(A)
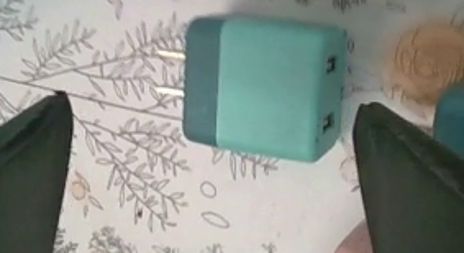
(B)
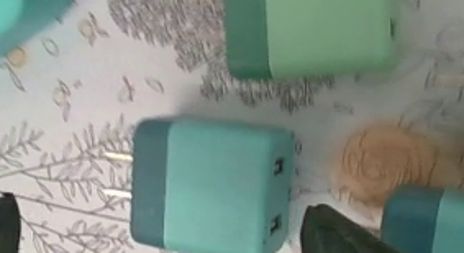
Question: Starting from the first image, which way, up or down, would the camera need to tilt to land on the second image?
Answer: up

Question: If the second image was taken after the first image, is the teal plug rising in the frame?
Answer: no

